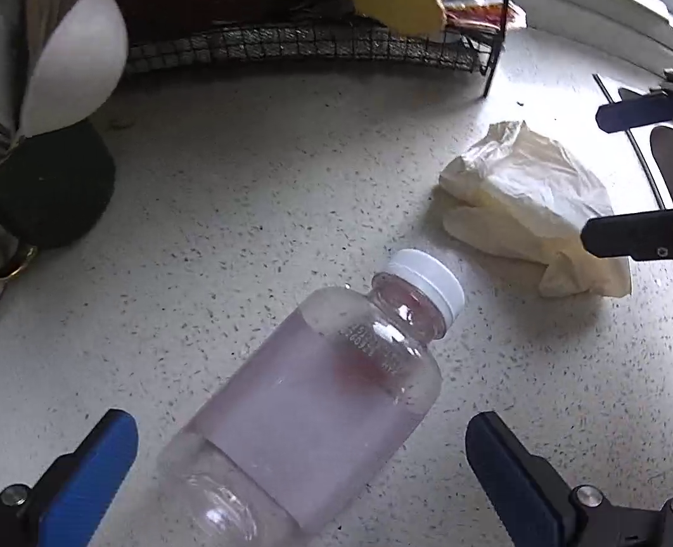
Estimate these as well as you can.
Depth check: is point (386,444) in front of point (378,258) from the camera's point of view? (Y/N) Y.
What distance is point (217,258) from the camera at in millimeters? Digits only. 194
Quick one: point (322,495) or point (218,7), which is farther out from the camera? point (218,7)
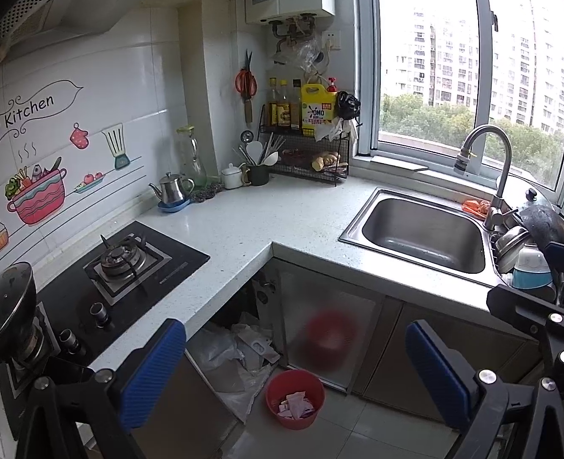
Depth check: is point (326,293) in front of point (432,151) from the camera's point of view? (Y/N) Y.
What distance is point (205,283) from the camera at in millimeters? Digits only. 530
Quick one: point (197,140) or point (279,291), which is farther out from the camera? point (197,140)
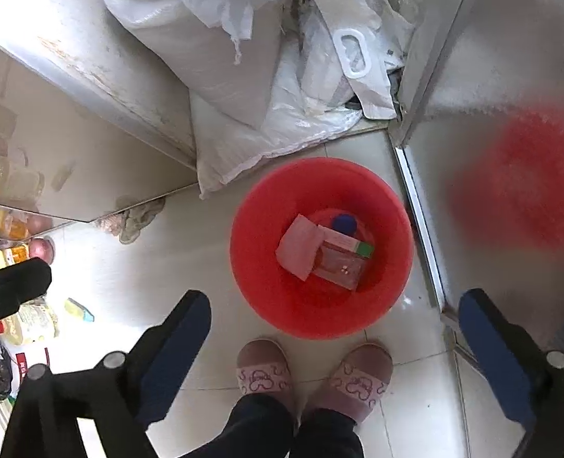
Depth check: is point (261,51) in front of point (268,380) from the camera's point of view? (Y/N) Y.
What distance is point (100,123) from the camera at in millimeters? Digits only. 303
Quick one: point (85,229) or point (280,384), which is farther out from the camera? point (85,229)
